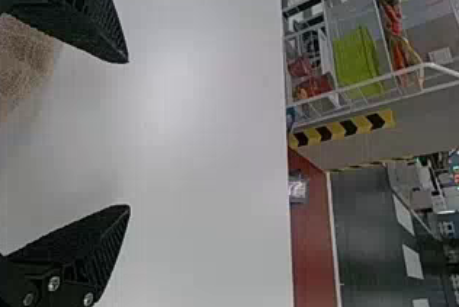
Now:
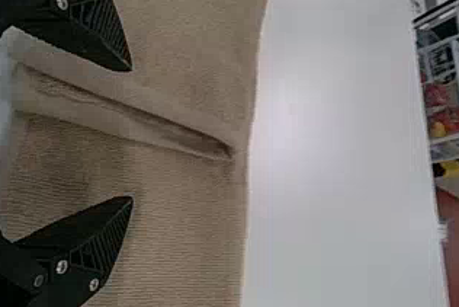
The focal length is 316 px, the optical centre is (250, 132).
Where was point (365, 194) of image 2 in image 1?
[227, 37]
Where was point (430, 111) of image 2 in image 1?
[298, 80]
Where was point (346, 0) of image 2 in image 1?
out of view
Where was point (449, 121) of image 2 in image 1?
[311, 88]
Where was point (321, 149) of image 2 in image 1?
out of view
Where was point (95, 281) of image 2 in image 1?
on the gripper
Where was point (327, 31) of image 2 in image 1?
out of view
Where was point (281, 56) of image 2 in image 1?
out of view
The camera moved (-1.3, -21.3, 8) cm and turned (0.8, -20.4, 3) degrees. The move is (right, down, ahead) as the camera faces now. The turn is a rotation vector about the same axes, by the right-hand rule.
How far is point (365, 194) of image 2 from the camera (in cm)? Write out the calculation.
In image 1: (227, 37)
Lens distortion: small
Without the rotation = (227, 37) rotated by (-0.8, 20.4, -3) degrees = (337, 37)
Parallax in y = 37 - 194 = -157 px
Pixels from centre = 37 - 132 = -95 px
Depth = (focal length × move down - pixels from centre × move ahead) / parallax = (316 × (-21.3) - (-95) × 8) / (-157) = (-6730.8 - (-760)) / (-157) = -5970.8 / (-157) = 38.0 cm
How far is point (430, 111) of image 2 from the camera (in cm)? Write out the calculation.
In image 1: (298, 80)
Lens distortion: small
Without the rotation = (298, 80) rotated by (-0.8, 20.4, -3) degrees = (422, 72)
Parallax in y = 72 - 111 = -39 px
Pixels from centre = 72 - 132 = -60 px
Depth = (focal length × move down - pixels from centre × move ahead) / parallax = (316 × (-21.3) - (-60) × 8) / (-39) = (-6730.8 - (-480)) / (-39) = -6250.8 / (-39) = 160.3 cm
